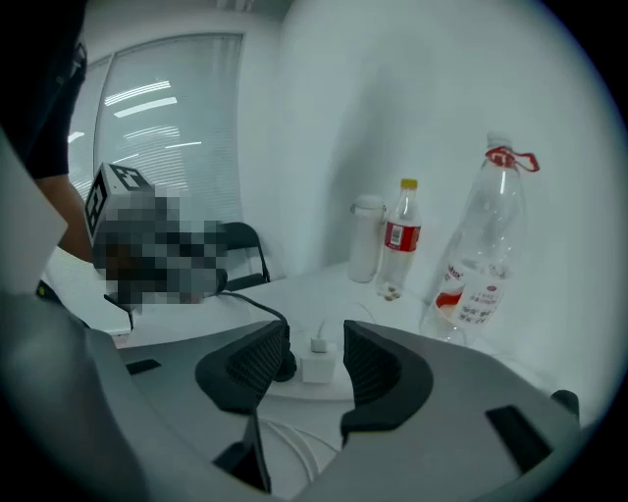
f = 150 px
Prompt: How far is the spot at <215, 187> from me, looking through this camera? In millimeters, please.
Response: Approximately 877 mm.

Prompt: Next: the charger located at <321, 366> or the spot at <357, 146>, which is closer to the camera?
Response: The charger located at <321, 366> is closer to the camera.

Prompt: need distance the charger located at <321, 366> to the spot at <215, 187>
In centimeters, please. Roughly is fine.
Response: Roughly 116 cm.

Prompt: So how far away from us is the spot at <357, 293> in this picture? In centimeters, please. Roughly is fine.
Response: That's 32 cm.

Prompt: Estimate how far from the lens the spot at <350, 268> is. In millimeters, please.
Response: I'd estimate 367 mm.

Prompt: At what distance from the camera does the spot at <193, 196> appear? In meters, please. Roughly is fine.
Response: About 0.82 m.

